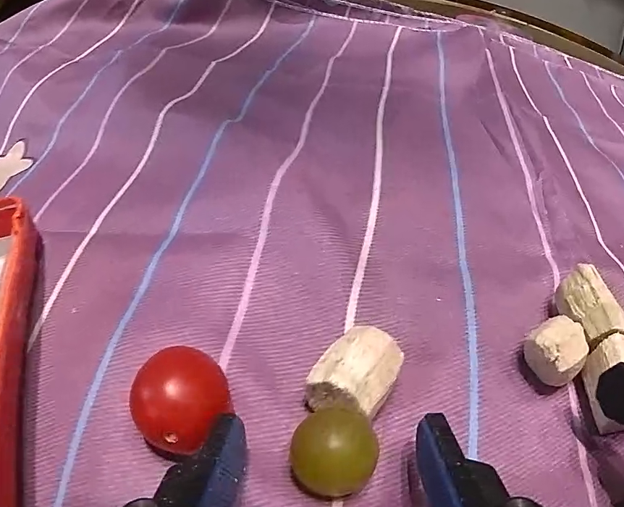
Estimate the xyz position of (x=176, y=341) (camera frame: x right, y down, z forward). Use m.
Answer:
(-0.049, 0.031, 0.153)

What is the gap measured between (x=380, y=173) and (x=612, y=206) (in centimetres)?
14.4

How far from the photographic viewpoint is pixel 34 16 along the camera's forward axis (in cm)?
31.5

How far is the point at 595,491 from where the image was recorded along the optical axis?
4.38 inches

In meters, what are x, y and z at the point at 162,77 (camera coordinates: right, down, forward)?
(-0.105, -0.126, 0.286)

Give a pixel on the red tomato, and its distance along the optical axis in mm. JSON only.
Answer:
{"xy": [179, 398], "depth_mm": 116}

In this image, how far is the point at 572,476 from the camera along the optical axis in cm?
11.6

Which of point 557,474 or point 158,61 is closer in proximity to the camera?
point 557,474

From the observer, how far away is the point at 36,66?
0.291 meters

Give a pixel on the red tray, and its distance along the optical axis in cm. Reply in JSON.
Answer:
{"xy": [8, 328], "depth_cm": 12.5}

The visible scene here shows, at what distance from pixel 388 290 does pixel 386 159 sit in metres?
0.092

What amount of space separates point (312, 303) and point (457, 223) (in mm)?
83

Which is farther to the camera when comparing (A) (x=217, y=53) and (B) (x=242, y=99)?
(A) (x=217, y=53)

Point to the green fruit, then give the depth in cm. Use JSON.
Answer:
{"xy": [334, 451], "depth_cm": 10.7}

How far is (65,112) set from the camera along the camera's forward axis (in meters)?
0.266

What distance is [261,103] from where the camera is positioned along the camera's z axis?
27.5 centimetres

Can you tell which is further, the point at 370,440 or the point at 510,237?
the point at 510,237

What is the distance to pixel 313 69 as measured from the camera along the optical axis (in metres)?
0.327

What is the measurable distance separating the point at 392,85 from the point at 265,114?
10.3cm

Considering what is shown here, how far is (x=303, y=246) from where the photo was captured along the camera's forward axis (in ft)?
0.606
